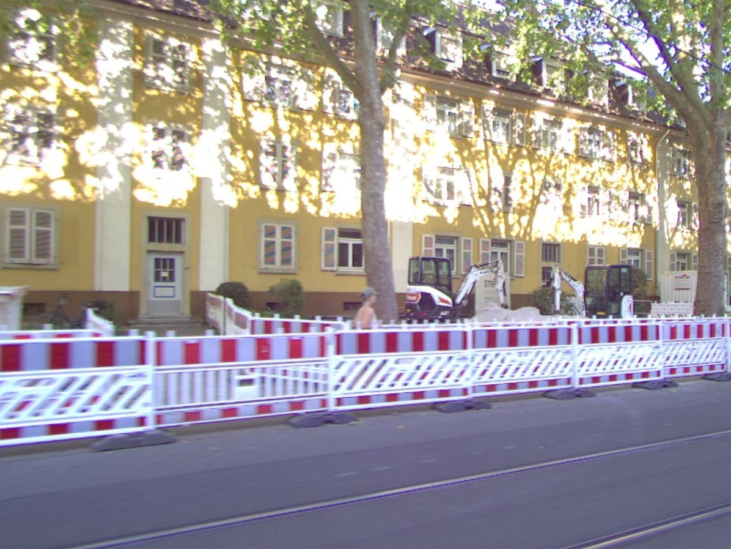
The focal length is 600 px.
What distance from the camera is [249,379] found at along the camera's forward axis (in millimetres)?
6937

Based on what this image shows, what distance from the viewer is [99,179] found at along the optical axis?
19883mm

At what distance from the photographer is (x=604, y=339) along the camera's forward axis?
376 inches

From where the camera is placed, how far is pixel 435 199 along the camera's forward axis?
25.6 m

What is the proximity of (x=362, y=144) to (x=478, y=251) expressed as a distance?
15.8 meters

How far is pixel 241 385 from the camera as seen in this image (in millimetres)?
6972

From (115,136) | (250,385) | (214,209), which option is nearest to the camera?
(250,385)

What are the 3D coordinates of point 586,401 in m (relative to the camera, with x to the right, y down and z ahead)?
(3.18, 1.75, 8.42)

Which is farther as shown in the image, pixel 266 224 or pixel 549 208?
pixel 549 208

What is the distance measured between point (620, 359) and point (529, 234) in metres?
16.8

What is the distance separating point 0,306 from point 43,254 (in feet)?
42.8

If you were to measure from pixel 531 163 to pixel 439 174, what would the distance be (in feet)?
17.0

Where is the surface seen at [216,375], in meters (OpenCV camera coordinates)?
(-1.64, 1.08, 6.80)

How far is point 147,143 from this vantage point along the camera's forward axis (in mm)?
20513

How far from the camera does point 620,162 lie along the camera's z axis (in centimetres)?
3089

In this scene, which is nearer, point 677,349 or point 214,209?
point 677,349

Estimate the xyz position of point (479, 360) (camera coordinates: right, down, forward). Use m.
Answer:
(1.97, 1.43, 10.26)

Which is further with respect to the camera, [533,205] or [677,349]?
[533,205]

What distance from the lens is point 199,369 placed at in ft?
22.2

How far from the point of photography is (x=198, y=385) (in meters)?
6.72

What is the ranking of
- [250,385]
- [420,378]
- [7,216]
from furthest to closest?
[7,216] > [420,378] > [250,385]

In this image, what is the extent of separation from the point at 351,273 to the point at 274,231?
3.42m

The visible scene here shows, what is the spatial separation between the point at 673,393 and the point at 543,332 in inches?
84.8
